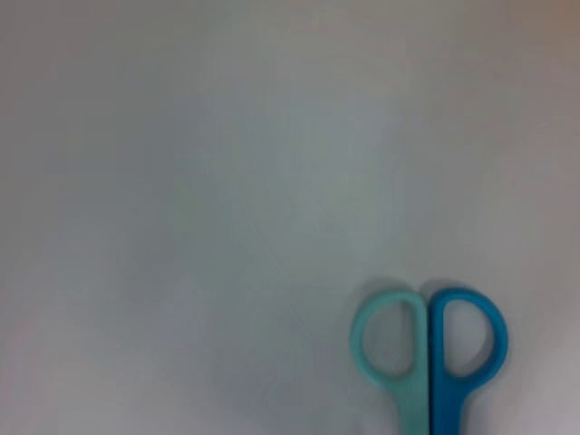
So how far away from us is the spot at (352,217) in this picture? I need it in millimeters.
I'd say 193 mm.

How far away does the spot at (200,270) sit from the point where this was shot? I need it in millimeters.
Its depth is about 196 mm.

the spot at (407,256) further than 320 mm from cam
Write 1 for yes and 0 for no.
0

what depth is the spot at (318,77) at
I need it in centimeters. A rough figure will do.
I'd say 20 cm.

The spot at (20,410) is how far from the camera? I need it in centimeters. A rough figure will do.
I'd say 20 cm.

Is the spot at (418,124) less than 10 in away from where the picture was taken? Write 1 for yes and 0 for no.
1

